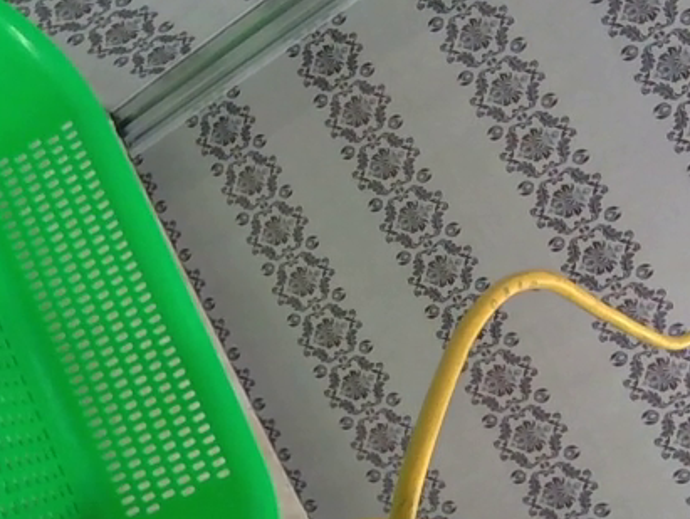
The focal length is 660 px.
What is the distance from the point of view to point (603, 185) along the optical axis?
0.589m

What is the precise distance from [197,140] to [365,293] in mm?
246

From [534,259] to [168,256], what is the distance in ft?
1.120

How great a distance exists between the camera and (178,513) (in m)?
0.381

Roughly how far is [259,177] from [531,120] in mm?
279

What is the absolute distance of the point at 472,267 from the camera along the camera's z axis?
2.057 feet

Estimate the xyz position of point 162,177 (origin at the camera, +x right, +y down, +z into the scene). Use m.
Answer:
(-0.197, -0.088, 0.739)

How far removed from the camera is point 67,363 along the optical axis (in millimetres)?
410

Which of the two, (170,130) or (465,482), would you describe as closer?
(465,482)

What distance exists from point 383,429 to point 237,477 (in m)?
0.294

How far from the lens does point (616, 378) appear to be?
581 mm

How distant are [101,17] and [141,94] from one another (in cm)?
12.9

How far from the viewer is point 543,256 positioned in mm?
605

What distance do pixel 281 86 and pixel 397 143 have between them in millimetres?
138

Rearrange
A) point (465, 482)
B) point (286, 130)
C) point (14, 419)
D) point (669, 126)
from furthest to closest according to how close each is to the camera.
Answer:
point (286, 130) > point (465, 482) > point (669, 126) > point (14, 419)

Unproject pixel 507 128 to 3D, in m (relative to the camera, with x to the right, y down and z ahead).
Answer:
(0.152, -0.121, 0.619)

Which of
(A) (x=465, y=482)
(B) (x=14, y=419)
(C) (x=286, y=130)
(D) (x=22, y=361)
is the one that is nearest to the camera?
(B) (x=14, y=419)

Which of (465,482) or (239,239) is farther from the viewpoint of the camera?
(239,239)

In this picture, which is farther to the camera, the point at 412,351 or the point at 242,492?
the point at 412,351

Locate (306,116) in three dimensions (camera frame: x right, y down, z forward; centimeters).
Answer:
(-3.8, -14.3, 68.6)

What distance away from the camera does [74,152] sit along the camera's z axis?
1.415 ft

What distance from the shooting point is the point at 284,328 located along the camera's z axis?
2.261ft

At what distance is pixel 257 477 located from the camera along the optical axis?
380mm
